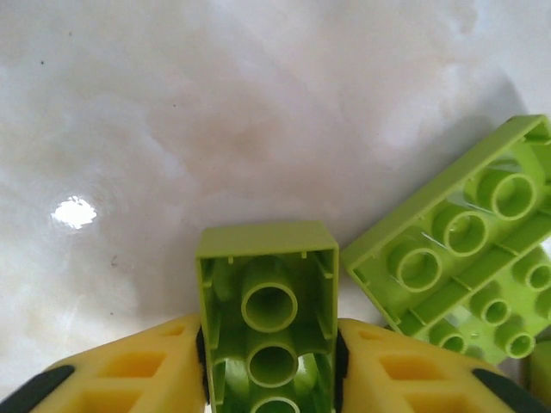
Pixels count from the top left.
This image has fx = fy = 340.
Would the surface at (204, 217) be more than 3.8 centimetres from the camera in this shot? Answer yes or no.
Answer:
yes
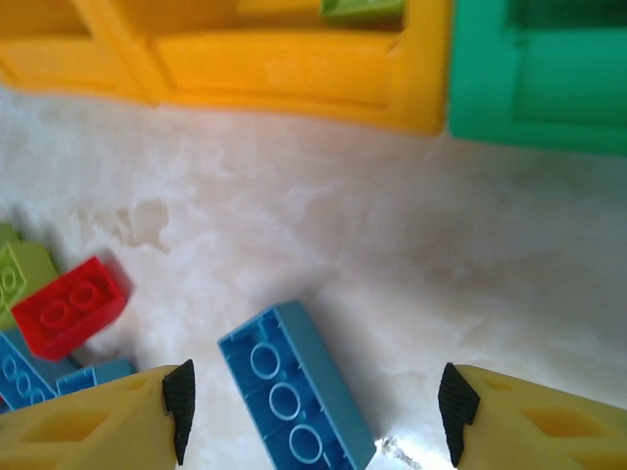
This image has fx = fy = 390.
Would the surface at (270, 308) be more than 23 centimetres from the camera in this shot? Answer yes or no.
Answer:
no
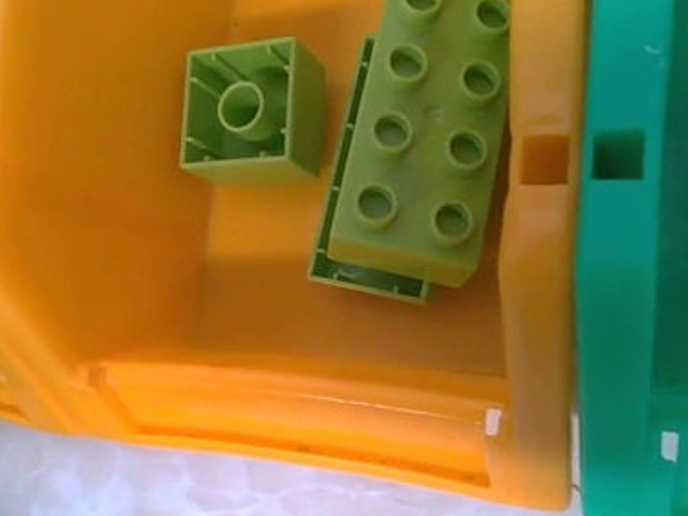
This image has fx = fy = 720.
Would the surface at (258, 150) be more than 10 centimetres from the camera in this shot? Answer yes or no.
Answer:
yes
